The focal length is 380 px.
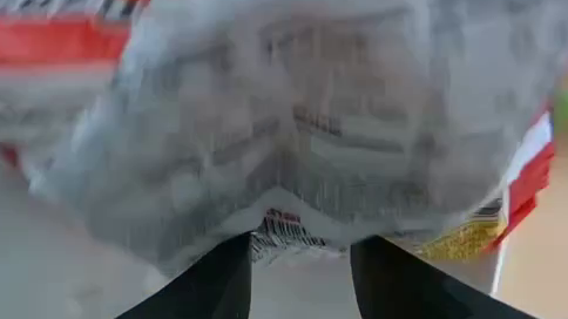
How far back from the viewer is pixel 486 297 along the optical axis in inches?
2.60

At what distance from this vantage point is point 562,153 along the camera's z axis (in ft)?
0.580

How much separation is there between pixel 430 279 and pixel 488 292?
0.115 meters

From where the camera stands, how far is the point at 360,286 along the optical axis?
96 mm

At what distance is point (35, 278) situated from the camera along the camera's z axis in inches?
6.13

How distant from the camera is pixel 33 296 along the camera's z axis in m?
0.155

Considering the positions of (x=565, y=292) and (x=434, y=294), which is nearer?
(x=434, y=294)

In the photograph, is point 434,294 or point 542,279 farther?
point 542,279

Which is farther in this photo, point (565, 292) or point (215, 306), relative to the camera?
point (565, 292)

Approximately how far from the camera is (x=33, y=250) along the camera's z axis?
6.19 inches

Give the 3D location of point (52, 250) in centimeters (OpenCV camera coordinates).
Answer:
(-10.0, 3.9, 15.7)

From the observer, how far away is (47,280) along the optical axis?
0.156 meters

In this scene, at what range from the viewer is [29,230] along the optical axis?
158 millimetres

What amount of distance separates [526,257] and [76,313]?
19.6 cm

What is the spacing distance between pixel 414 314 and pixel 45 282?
0.155 metres

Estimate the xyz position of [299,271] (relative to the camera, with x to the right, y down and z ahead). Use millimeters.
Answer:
(7, 49, 164)

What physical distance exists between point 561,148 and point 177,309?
187mm
